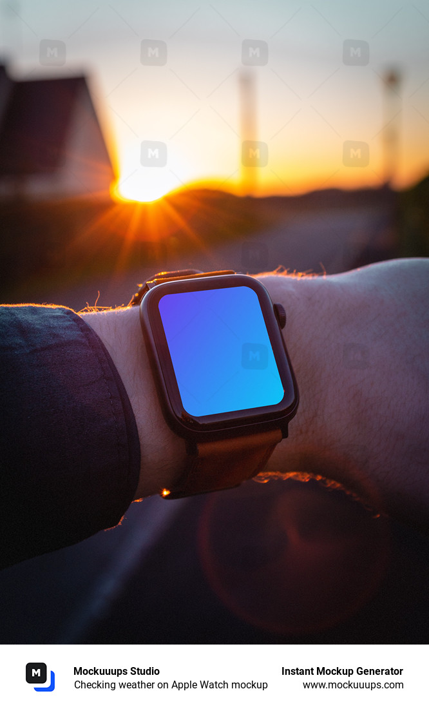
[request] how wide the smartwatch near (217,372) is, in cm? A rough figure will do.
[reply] In reality, the smartwatch near (217,372) is 4 cm wide.
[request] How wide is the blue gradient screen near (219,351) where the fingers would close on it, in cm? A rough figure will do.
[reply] Side to side, the width of the blue gradient screen near (219,351) is about 3 cm.
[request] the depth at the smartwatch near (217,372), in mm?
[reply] The camera is separated from the smartwatch near (217,372) by 152 mm.
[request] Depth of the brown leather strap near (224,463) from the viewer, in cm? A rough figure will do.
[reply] The depth of the brown leather strap near (224,463) is 15 cm.
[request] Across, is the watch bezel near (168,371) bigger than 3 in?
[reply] Nope
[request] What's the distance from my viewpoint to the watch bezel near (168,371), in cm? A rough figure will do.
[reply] The camera is separated from the watch bezel near (168,371) by 14 cm.
